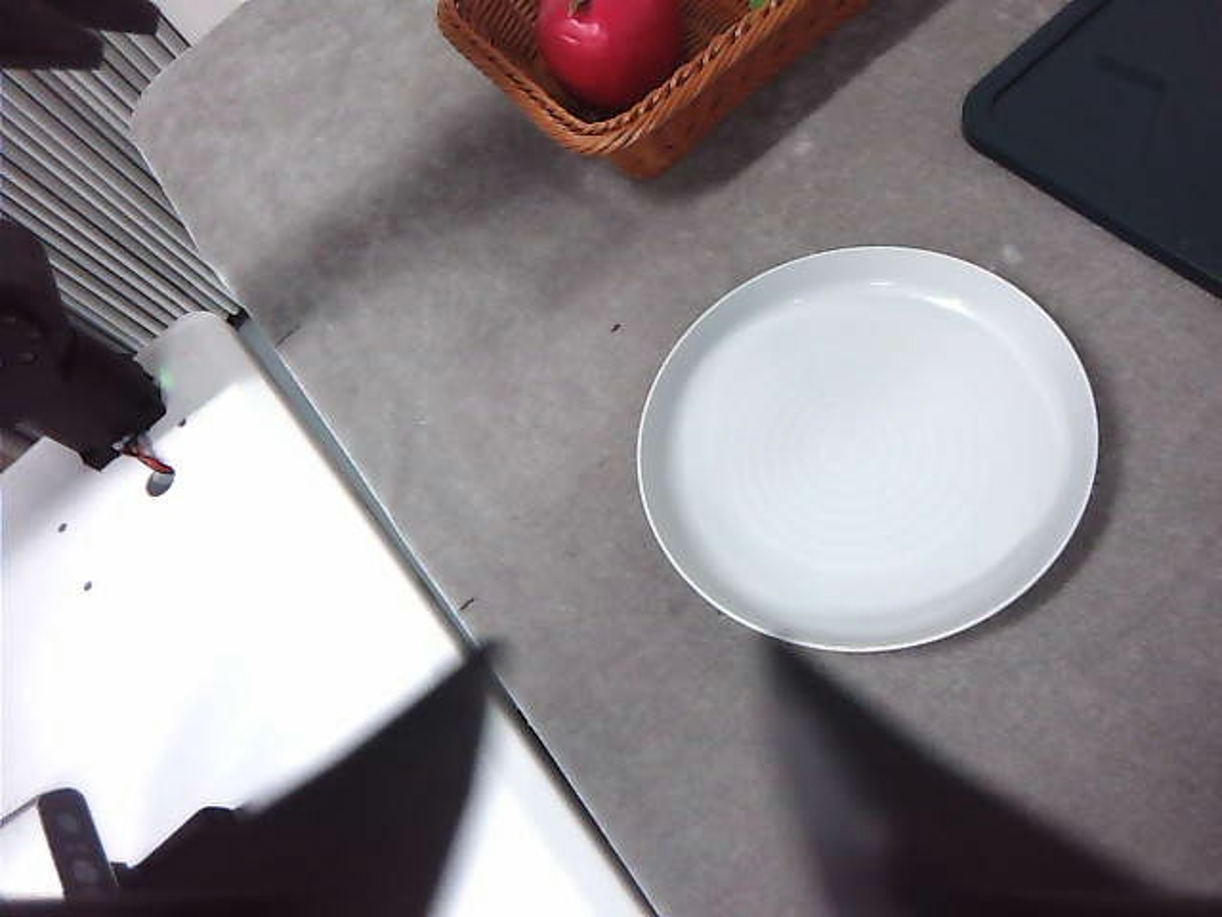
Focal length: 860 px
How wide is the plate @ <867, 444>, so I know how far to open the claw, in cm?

18.6 cm wide.

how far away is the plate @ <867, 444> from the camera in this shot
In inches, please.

It's 14.7 in away.

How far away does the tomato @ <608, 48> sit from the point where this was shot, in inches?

17.3 in, roughly.

